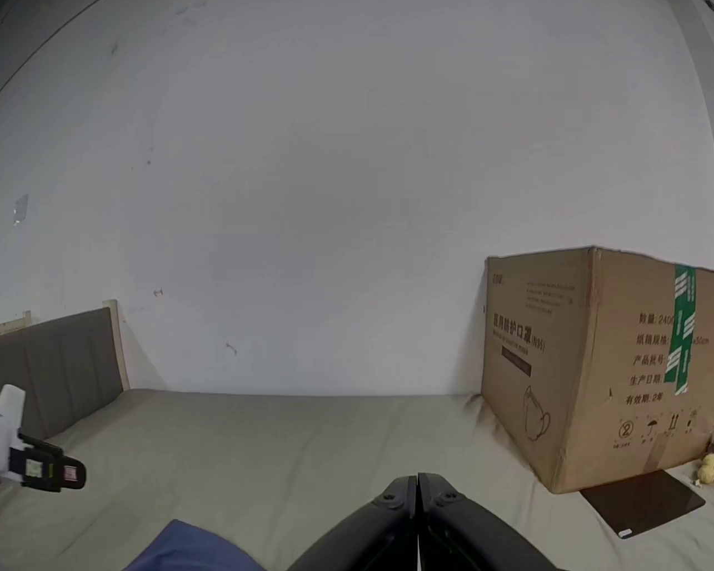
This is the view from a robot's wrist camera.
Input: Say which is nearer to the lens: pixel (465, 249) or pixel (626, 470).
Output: Pixel (626, 470).
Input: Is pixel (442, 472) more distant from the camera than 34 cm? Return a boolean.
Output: True
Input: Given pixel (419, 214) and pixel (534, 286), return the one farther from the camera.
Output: Pixel (419, 214).
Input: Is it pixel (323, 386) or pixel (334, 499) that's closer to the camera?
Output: Pixel (334, 499).
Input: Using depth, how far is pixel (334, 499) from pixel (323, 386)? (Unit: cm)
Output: 59.4 cm.
